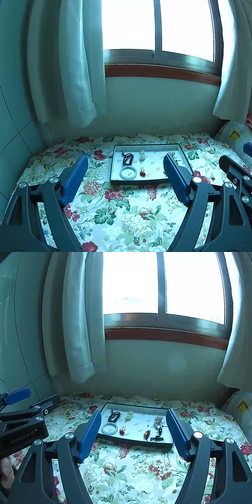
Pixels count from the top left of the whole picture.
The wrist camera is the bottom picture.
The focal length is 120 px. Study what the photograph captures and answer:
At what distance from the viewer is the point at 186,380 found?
70.1 centimetres

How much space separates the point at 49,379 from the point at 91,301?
0.674 m

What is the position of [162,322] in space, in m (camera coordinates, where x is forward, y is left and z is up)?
(0.689, -0.229, 0.360)

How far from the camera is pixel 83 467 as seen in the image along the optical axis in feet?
0.989

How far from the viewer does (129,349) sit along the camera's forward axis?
2.282 feet

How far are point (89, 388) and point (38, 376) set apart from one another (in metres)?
0.415

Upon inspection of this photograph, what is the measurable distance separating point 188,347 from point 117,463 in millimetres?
689

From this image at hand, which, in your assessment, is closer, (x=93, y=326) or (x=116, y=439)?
(x=116, y=439)

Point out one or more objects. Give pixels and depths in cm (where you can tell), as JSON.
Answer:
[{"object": "dark bead bracelet", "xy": [114, 416]}, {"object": "pale bangle", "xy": [109, 429]}, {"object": "shallow dark-rimmed tray", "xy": [132, 442], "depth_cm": 39.5}, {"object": "small red charm", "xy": [122, 431], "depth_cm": 45.7}, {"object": "red ornament", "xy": [147, 434], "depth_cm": 43.2}, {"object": "window", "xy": [163, 284]}]

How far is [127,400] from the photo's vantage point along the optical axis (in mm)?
692

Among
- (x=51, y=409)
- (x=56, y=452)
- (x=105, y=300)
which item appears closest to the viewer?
(x=56, y=452)

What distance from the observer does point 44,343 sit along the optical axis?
613 millimetres

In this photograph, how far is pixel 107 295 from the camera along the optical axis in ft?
2.346

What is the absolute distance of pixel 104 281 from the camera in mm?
665

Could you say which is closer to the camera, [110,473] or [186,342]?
[110,473]

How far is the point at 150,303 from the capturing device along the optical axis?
2.266ft

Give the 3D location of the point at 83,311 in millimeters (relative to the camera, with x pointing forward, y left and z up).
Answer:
(515, 220, 338)

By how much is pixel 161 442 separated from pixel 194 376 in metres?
0.490
